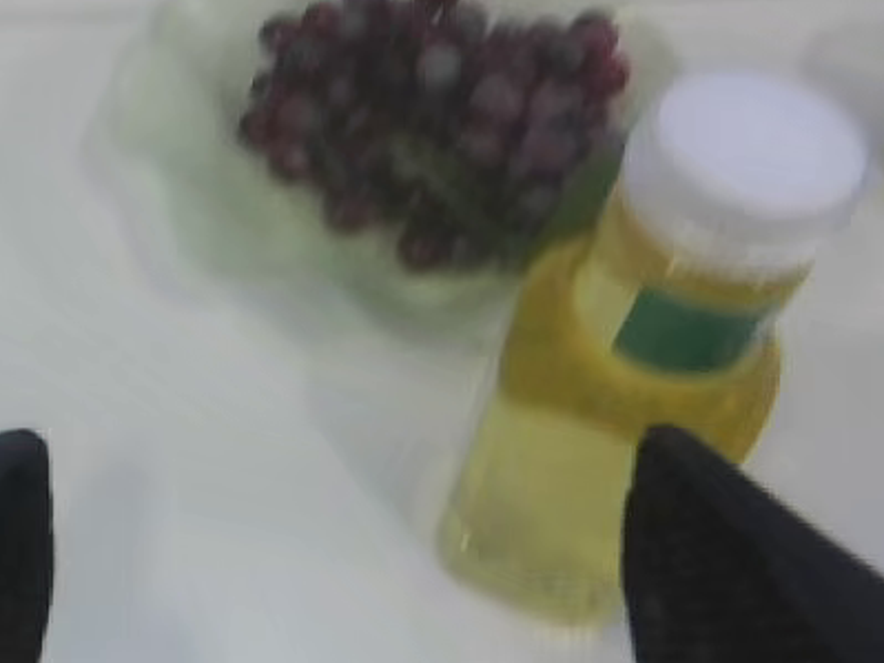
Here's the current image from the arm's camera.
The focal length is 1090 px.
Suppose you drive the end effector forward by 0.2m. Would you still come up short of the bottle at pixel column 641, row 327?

no

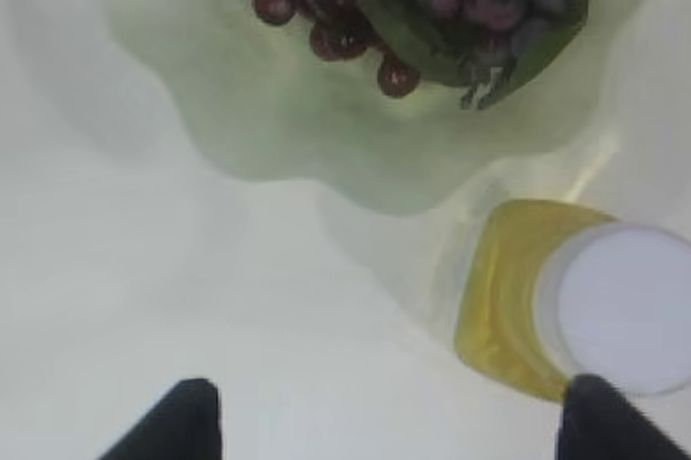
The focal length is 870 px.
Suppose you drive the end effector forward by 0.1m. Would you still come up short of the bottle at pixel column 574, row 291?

no

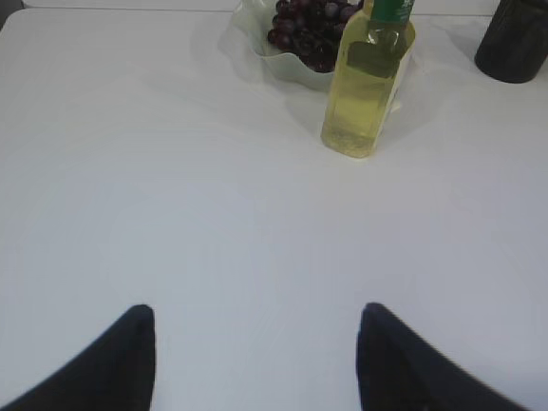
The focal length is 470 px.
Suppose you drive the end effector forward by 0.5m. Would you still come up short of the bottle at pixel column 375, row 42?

no

